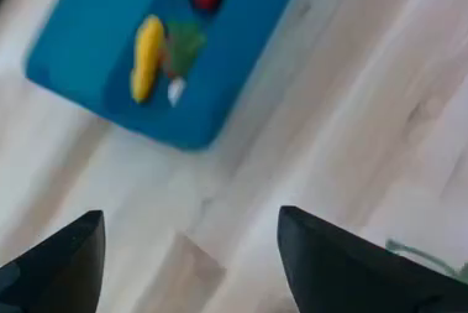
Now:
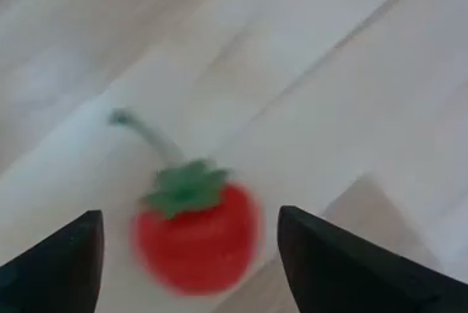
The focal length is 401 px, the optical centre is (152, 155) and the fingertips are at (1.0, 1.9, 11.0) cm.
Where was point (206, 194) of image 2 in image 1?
out of view
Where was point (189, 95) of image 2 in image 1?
[437, 215]
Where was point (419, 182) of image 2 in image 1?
out of view
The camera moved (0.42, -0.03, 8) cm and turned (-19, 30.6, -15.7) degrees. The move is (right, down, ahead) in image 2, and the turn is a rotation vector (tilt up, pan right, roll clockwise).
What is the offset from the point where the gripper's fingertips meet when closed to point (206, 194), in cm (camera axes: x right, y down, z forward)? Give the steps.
Same point in image 1: out of view, so can't triangulate
Depth by eye ≈ 11.7 cm
Right of the camera = (x - centre x) × depth / focal length = (206 - 152) × 11.7 / 401 = 1.6 cm
Down from the camera = (y - centre y) × depth / focal length = (194 - 155) × 11.7 / 401 = 1.1 cm
From the fingertips = (right, down, depth) - fingertips = (1.6, 1.1, 11.7) - (1.0, 1.9, 11.0) = (0.6, -0.8, 0.7) cm
Would closing now pinch that exact spot? maybe
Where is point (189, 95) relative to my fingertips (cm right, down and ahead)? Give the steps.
Same point in image 1: (437, 215)
Lens distortion: small
With the camera's turn undone = (437, 215) rotated by (19, -30.6, 15.7) degrees = (181, 115)
Disparity in y = 115 - 95 = 20 px
Pixels from centre = 115 - 155 = -40 px
Depth = (focal length × move down - pixels from centre × move ahead) / disparity = (401 × (-0.03) - (-40) × 8) / 20 = (-12.03 - (-320)) / 20 = 307.97 / 20 = 15.4 cm
Right of the camera = (x - centre x) × depth / focal length = (189 - 152) × 15.4 / 401 = 1.4 cm
Down from the camera = (y - centre y) × depth / focal length = (95 - 155) × 15.4 / 401 = -2.3 cm
From the fingertips = (right, down, depth) - fingertips = (1.4, -2.3, 15.4) - (1.0, 1.9, 11.0) = (0.4, -4.2, 4.4) cm
Would closing now pinch that exact spot? no
